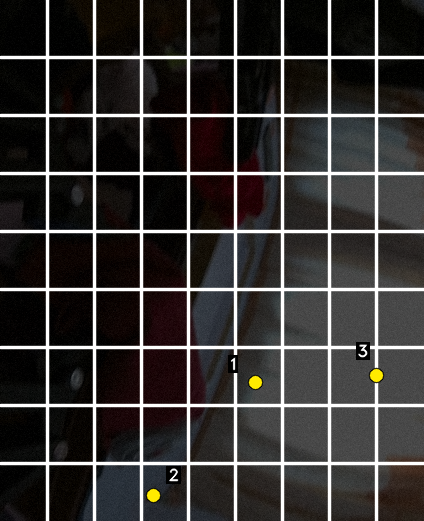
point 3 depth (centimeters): 57.5
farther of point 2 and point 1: point 1
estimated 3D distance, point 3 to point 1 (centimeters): 38.8
